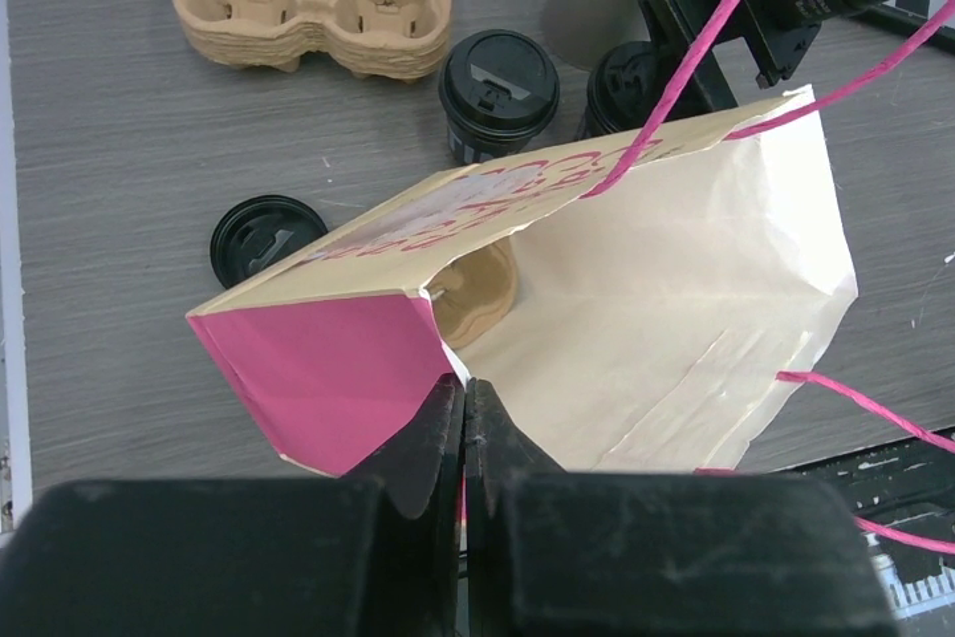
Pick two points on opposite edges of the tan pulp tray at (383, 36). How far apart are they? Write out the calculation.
Physical span: about 20.1 cm
Opposite edges: (190, 40), (448, 40)
Span in the image = 448 - 190 = 258 px
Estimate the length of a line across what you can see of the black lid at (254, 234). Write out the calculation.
Physical span: about 8.4 cm
Opposite edges: (211, 260), (305, 205)
Span in the image = sqrt((305 - 211)^2 + (260 - 205)^2) = 109 px
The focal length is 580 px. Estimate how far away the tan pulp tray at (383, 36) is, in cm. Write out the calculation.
Depth = focal length * physical span / span in the image = 580 * 20.1 / 258 = 45.2 cm
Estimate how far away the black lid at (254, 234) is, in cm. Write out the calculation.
Depth = focal length * physical span / span in the image = 580 * 8.4 / 109 = 44.7 cm
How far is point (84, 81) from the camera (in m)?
0.48
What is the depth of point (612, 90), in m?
0.42
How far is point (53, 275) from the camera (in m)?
0.44
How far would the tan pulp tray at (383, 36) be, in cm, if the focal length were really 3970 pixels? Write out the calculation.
Depth = focal length * physical span / span in the image = 3970 * 20.1 / 258 = 309.3 cm
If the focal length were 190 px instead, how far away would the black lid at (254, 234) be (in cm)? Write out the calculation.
Depth = focal length * physical span / span in the image = 190 * 8.4 / 109 = 14.6 cm
